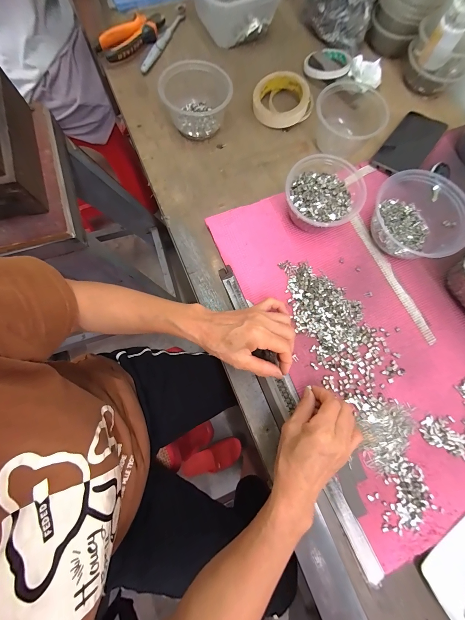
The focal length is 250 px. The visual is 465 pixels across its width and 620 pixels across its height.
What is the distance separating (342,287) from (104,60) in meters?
0.59

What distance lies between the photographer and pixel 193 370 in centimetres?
58.2

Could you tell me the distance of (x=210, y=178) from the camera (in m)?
0.43

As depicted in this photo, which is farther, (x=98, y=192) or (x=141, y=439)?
(x=98, y=192)

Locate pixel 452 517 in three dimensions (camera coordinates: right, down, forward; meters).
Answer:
(0.279, 0.262, 0.320)

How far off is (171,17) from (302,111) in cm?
33.2

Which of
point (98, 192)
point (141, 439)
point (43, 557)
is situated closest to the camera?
point (43, 557)

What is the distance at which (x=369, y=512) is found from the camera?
31.7 centimetres

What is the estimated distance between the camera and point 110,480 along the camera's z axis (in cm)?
28.9

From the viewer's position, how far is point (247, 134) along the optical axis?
18.03 inches

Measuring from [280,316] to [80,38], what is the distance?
85.4 cm

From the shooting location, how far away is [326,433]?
0.27 metres

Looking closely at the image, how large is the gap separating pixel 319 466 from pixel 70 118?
97.3 cm

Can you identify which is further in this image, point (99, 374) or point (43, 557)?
point (99, 374)

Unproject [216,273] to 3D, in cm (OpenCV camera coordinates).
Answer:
(-2.4, -5.7, 39.6)

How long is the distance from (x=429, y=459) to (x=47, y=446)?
17.61 inches

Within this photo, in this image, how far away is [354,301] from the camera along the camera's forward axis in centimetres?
38.0

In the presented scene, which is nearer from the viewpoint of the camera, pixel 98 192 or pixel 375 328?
pixel 375 328

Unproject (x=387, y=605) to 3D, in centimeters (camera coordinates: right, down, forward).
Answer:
(18.9, 36.1, 30.9)

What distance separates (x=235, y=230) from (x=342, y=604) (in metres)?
0.50

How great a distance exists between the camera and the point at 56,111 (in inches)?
26.34

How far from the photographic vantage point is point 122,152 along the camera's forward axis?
1.15 metres

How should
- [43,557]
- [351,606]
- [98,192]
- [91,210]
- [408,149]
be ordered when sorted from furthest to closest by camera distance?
[91,210] → [98,192] → [408,149] → [351,606] → [43,557]
